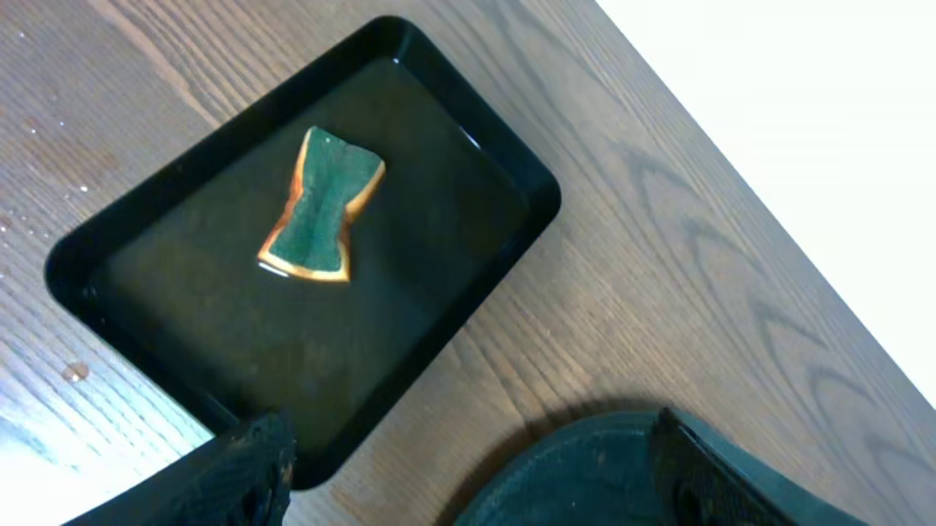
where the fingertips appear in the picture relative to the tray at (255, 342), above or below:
Below.
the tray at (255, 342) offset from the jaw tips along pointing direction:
6.8 in.
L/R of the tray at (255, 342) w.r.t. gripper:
Left.
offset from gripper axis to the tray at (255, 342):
Left by 5.3 in; down by 4.0 in.
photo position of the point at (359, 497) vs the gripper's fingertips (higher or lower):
Lower.
